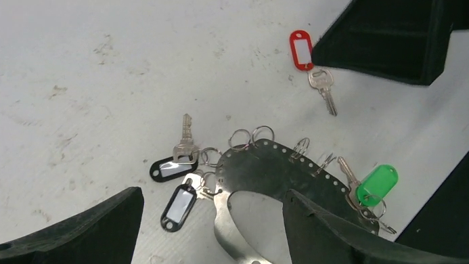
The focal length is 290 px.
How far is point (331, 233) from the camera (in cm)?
8.8
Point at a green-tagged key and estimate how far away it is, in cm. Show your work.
Location: (382, 180)
Endpoints: (367, 175), (386, 194)
Span in pixels = √((386 - 367)² + (194 - 175)²) = 27 px
Physical span ≈ 2.4 cm
Distance = focal length · physical span / span in pixels = 290 · 2.4 / 27 = 25.8 cm
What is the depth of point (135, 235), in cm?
13.8
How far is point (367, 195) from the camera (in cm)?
26.8
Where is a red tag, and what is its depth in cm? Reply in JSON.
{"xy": [300, 38], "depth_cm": 31.3}
